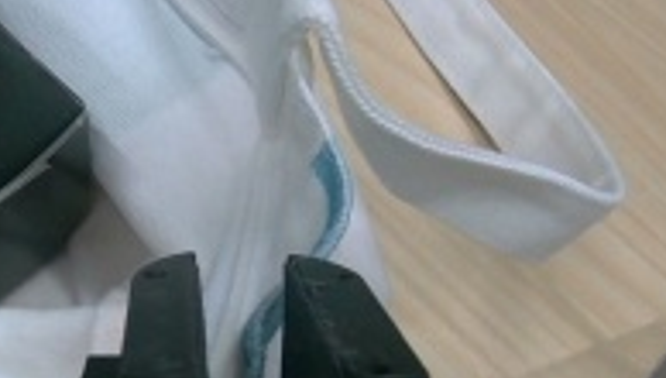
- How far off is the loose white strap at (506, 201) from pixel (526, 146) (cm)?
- 8.8 cm.
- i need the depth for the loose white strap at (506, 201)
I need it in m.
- 0.160 m.
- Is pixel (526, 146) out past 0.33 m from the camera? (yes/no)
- No.
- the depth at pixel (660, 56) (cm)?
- 29.6 cm.
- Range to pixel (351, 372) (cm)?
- 7.4 cm.
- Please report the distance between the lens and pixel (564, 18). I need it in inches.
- 11.4 in.
